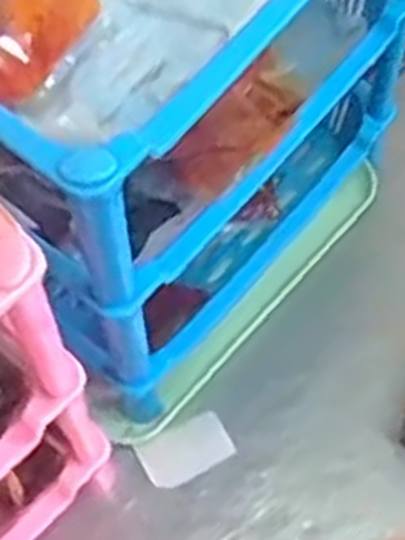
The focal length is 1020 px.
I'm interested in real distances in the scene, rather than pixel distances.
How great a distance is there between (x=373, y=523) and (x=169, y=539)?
0.14 metres

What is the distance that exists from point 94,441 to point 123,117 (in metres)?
0.24

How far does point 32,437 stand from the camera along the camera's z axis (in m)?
0.54

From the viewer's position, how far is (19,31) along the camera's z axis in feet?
1.66

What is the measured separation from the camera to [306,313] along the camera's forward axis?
770 mm

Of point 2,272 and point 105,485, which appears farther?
point 105,485

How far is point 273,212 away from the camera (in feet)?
2.61

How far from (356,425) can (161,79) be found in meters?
0.33

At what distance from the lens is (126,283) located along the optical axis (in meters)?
0.55

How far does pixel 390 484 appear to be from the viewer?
716 mm

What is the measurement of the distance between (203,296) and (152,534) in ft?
0.57

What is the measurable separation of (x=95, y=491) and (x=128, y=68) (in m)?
0.31

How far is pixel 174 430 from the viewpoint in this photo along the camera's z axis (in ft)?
2.40

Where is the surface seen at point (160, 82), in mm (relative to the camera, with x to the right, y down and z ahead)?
(-22, -96, 524)

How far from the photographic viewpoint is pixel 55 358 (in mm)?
543

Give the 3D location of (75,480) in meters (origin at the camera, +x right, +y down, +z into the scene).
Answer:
(-0.082, 0.137, 0.661)

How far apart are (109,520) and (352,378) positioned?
8.04 inches

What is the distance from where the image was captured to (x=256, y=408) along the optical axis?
74.1 cm

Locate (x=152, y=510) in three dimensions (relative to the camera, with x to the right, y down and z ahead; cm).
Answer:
(-3.5, 16.7, 70.8)

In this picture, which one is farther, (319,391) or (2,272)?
(319,391)
